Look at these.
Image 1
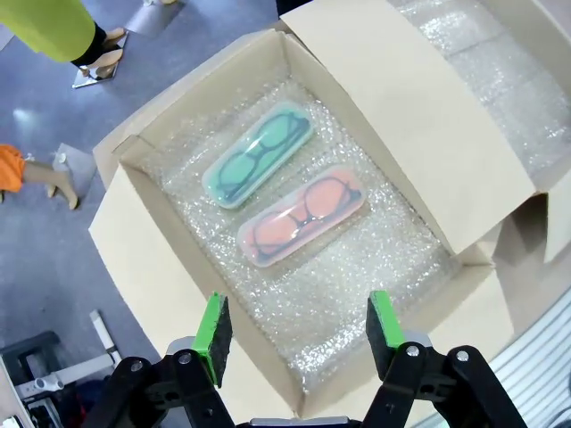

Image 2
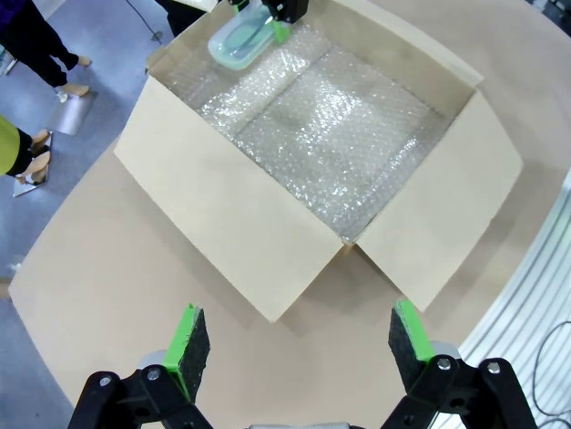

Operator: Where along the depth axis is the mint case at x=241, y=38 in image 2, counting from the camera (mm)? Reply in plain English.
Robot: The range from the camera to the mint case at x=241, y=38 in image 2 is 371 millimetres.
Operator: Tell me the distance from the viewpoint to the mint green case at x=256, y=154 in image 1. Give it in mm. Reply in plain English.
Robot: Relative to the camera, the mint green case at x=256, y=154 in image 1 sits at a depth of 430 millimetres.
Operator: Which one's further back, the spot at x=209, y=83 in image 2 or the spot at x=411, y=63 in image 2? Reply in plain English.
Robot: Seen from the camera, of the spot at x=209, y=83 in image 2 and the spot at x=411, y=63 in image 2 the further one is the spot at x=209, y=83 in image 2.
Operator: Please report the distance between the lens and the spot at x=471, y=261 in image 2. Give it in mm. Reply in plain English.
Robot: Judging by eye, the spot at x=471, y=261 in image 2 is 392 millimetres from the camera.
